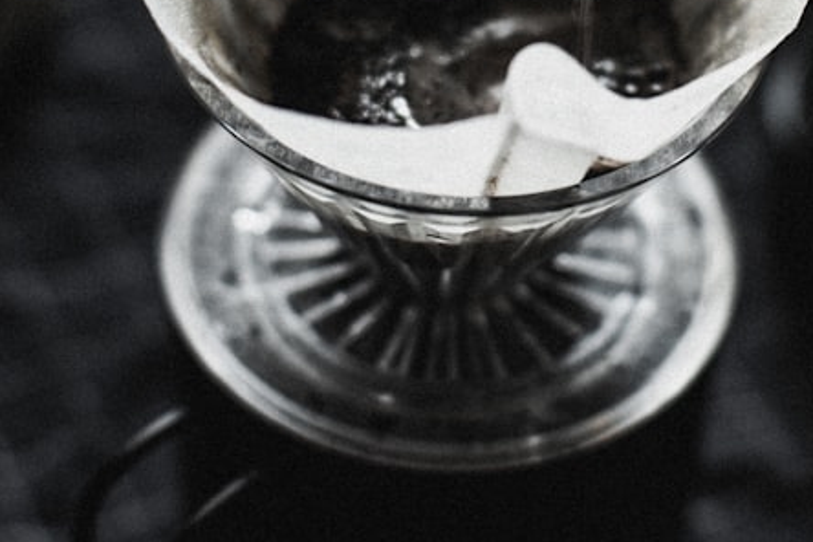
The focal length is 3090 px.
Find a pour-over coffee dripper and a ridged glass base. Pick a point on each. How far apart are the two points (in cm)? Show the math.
Pour-over coffee dripper: pixel (394, 251), depth ≈ 51.4 cm
Ridged glass base: pixel (442, 319), depth ≈ 52.8 cm
Gap in the image plane ≈ 1.5 cm
Depth gap = 52.8 − 51.4 = 1.4 cm
Total distance = √(gap in the image plane² + depth gap²) = √(1.5² + 1.4²) = 2.1 cm
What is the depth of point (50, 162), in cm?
67.9
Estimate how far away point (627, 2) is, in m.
0.54
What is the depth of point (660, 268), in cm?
54.3
